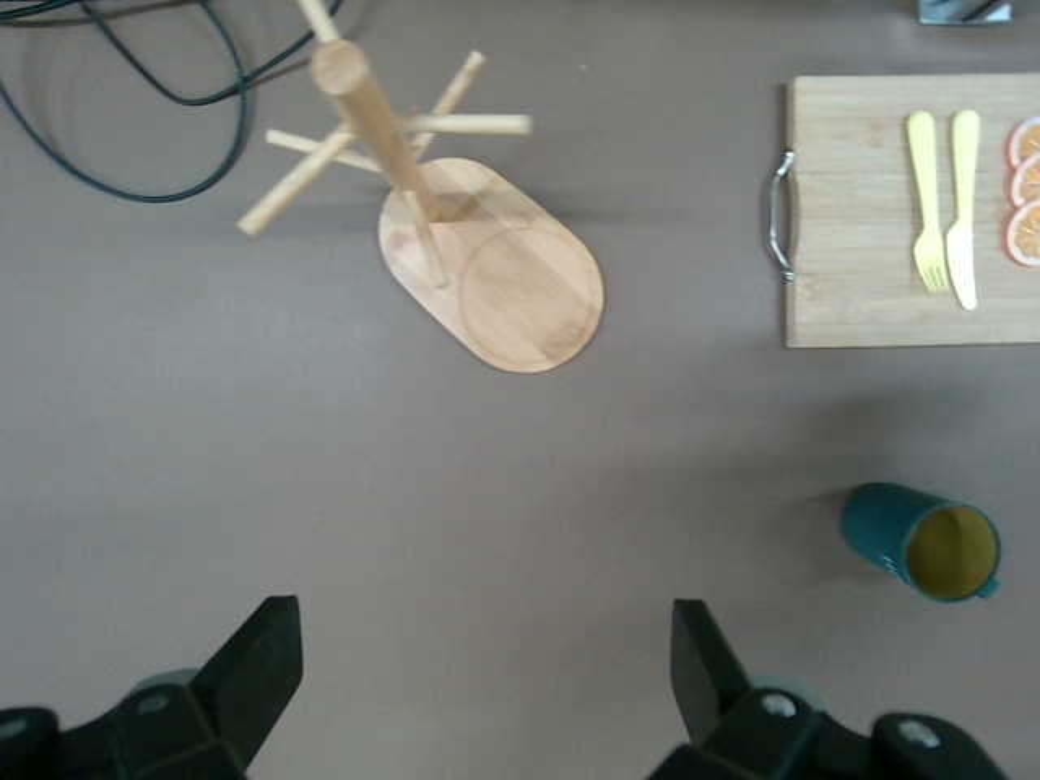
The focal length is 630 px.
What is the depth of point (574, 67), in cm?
56.2
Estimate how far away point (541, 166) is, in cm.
56.7
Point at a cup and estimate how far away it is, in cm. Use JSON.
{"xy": [936, 543], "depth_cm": 56.0}
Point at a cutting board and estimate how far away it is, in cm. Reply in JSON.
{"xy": [857, 293], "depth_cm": 56.5}
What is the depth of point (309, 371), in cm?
57.4
